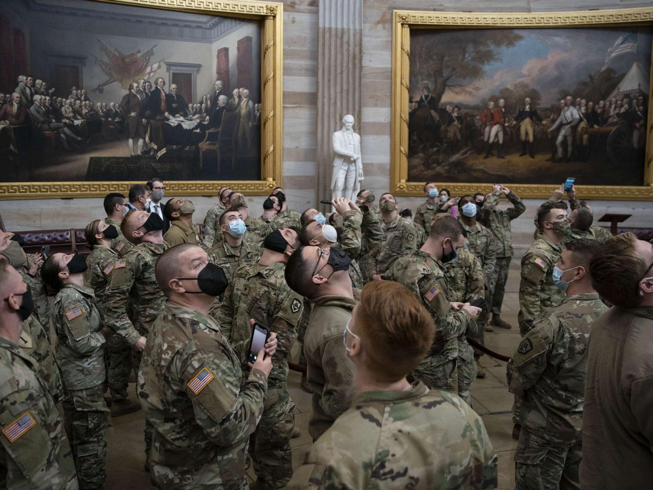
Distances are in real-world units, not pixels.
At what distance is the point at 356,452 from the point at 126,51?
11.2m

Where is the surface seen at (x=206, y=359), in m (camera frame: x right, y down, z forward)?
(-0.51, 0.49, 2.29)

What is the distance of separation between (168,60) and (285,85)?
8.28 ft

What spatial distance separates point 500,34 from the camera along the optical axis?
12822 mm

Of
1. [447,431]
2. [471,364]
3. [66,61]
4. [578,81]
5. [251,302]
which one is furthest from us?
[578,81]

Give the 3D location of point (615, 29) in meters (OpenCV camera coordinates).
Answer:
(6.73, -5.01, 12.56)

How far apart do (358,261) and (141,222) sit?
4.42m

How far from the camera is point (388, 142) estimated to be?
41.5ft

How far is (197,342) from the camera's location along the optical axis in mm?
2342

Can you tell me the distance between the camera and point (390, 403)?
1.61 meters

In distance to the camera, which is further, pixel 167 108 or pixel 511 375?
pixel 167 108

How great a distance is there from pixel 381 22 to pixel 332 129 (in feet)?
9.10

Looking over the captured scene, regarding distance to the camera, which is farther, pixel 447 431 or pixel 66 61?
pixel 66 61

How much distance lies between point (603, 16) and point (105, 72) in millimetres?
11020

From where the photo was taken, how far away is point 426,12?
1240 cm

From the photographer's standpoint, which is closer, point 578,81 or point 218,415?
point 218,415

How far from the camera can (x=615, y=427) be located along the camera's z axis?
2.11m

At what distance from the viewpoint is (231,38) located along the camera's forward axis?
11.7 metres

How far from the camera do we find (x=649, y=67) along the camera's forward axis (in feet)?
41.1

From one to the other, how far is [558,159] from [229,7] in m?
8.38

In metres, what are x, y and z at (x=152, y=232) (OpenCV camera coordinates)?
(-1.52, -0.11, 4.70)

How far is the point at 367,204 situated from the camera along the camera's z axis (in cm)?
978

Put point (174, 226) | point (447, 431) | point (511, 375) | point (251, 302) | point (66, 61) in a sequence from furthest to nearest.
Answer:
1. point (66, 61)
2. point (174, 226)
3. point (251, 302)
4. point (511, 375)
5. point (447, 431)
